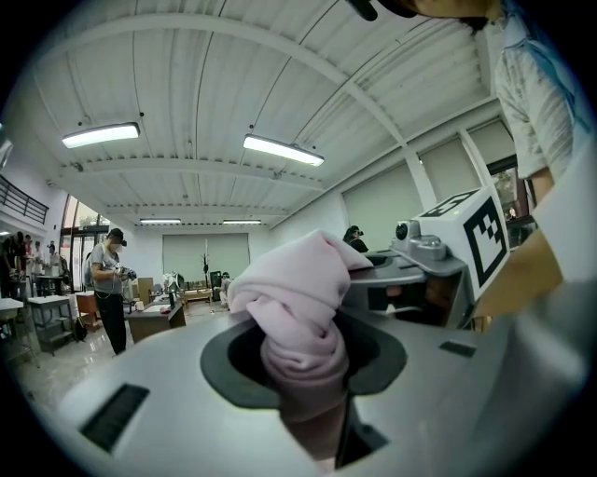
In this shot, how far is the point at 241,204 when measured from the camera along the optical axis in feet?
12.502

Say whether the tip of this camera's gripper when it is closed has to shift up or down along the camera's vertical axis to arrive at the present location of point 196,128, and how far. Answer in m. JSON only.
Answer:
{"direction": "up", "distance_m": 1.444}

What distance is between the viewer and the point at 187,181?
2254 mm

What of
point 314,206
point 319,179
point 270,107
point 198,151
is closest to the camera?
point 270,107

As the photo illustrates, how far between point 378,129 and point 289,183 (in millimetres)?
1882

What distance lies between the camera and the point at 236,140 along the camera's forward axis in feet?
5.460

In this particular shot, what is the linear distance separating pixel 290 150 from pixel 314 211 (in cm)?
233.1

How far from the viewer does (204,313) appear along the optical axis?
3.033 metres

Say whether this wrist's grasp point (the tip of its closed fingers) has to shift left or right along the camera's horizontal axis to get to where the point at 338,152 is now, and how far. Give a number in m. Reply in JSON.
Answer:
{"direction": "right", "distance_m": 0.701}

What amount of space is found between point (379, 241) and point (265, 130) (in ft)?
8.998

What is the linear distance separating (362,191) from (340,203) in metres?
0.585

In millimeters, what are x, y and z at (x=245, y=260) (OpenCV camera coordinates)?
(-2011, 884, 5171)

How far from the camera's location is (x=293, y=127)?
5.317 ft

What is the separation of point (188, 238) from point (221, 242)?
121.5cm

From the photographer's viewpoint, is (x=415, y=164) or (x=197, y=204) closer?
(x=415, y=164)

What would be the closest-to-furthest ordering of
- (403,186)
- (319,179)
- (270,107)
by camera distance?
(270,107) → (403,186) → (319,179)

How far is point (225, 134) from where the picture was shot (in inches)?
59.82

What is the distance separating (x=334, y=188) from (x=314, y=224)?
1.148m

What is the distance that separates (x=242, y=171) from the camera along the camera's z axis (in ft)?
7.216

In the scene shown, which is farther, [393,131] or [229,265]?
[229,265]

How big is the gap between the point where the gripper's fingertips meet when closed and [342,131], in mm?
2421

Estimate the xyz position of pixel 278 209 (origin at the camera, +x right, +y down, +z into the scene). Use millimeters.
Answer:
(-658, -945, 4594)

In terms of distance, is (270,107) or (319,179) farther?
(319,179)

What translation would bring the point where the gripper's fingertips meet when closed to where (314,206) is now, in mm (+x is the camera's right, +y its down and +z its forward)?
(458, -931, 3771)

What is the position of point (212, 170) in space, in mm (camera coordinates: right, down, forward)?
(-1385, -1090, 1934)

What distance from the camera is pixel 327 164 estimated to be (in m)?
2.576

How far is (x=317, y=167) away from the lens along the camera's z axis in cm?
263.0
